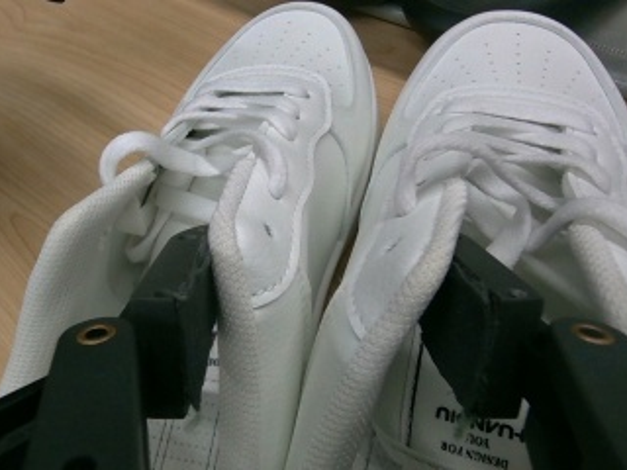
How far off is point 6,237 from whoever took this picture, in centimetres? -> 22.7
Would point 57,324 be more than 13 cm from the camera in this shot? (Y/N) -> N
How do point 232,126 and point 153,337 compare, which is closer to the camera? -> point 153,337
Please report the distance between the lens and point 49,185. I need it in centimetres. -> 24.4
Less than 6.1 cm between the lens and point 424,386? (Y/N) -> N
